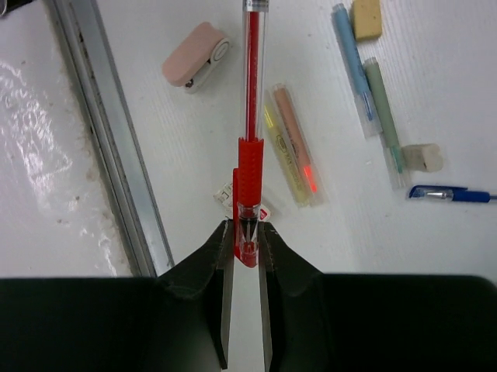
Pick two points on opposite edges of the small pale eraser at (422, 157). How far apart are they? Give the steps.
Physical span: about 2.1 cm
Edge pixels: (421, 144), (424, 171)
Apparent span = sqrt((424 - 421)^2 + (171 - 144)^2) = 27 px
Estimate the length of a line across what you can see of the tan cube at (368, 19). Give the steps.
Physical span: about 2.4 cm
Edge pixels: (352, 21), (381, 18)
Apparent span = sqrt((381 - 352)^2 + (21 - 18)^2) = 29 px
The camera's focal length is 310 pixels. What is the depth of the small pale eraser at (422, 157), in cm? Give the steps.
Distance from the camera = focal length * physical span / apparent span = 310 * 2.1 / 27 = 24.1 cm
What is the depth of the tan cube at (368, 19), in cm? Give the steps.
Distance from the camera = focal length * physical span / apparent span = 310 * 2.4 / 29 = 25.7 cm
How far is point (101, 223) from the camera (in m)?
0.333
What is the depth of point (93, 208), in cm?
33.3
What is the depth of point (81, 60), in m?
0.319
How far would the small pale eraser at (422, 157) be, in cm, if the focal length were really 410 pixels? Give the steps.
Distance from the camera = focal length * physical span / apparent span = 410 * 2.1 / 27 = 31.9 cm
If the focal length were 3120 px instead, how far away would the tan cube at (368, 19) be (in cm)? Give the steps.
Distance from the camera = focal length * physical span / apparent span = 3120 * 2.4 / 29 = 258.2 cm
